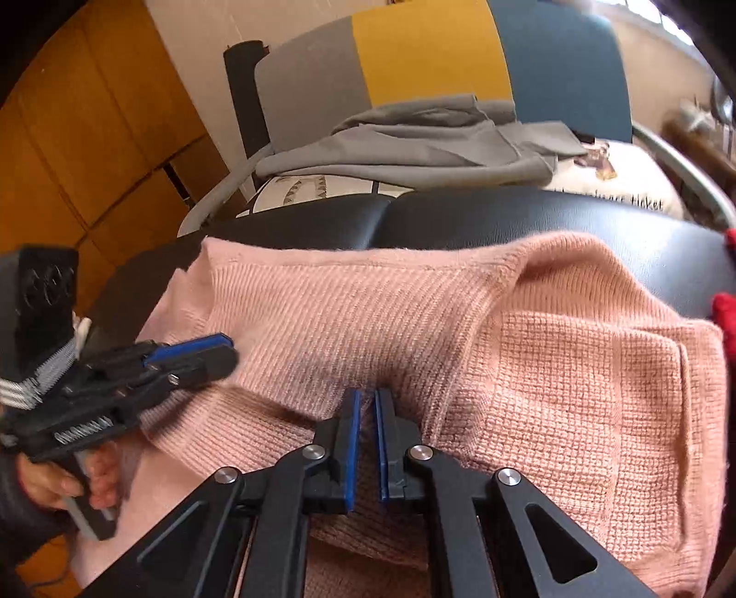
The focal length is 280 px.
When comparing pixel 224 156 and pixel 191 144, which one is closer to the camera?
pixel 191 144

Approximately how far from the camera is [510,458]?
85mm

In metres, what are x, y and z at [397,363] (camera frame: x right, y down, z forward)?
(0.012, 0.017, 0.117)

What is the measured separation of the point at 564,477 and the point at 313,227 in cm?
29.1

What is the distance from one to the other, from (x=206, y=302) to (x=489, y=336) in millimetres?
198

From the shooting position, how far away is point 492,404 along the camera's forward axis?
9.9cm

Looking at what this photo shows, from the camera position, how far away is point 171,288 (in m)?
0.257

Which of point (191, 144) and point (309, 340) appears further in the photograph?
point (191, 144)

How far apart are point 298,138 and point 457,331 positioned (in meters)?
0.895

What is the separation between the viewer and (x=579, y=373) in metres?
0.097

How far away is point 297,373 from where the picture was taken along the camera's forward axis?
12.9cm

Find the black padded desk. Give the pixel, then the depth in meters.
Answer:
[483, 215], 0.219 meters

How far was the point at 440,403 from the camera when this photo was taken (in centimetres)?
10.2

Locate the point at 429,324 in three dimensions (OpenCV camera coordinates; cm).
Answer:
(2.6, 0.1, 11.9)

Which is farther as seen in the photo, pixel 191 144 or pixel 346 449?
pixel 191 144

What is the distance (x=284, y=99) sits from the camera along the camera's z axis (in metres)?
0.655

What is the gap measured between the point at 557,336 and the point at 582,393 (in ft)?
0.095

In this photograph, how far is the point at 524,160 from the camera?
0.381 m
